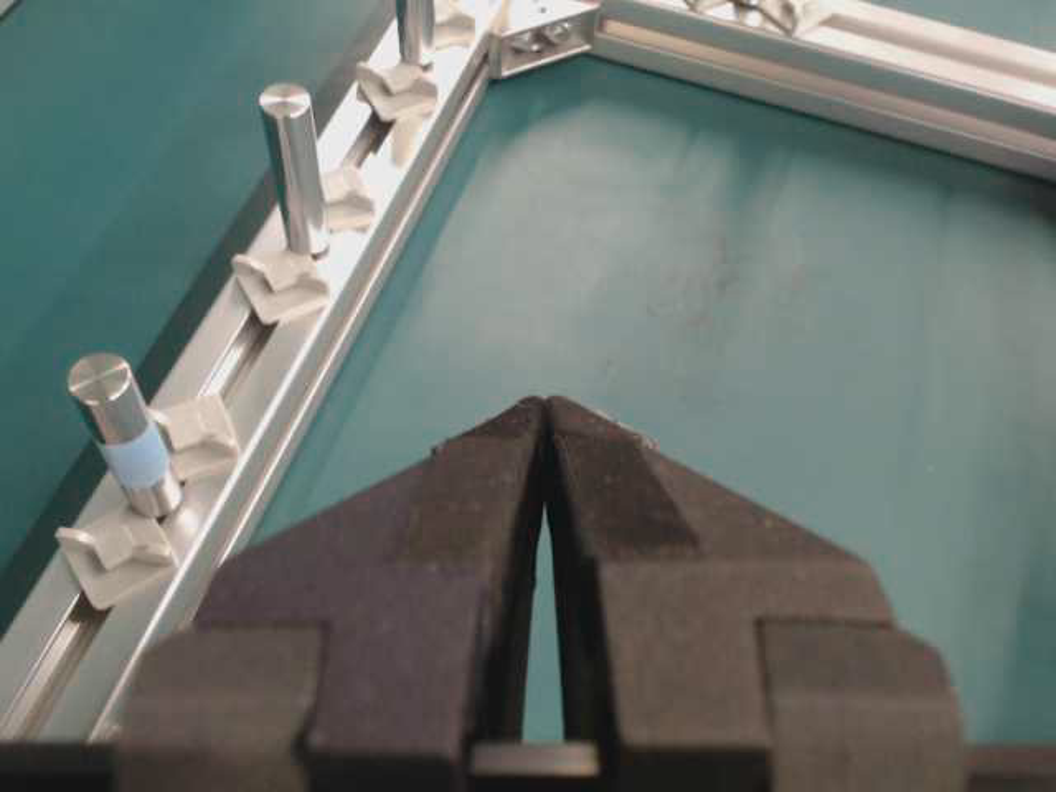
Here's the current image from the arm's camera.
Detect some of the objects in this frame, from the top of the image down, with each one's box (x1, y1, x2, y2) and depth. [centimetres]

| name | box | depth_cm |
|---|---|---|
| aluminum profile rail | [592, 0, 1056, 180] | 34.4 |
| aluminum profile rail | [0, 0, 500, 741] | 23.5 |
| metal corner bracket | [0, 0, 1056, 741] | 23.5 |
| silver metal cylinder | [259, 84, 328, 256] | 24.5 |
| silver metal cylinder | [68, 353, 182, 518] | 20.4 |

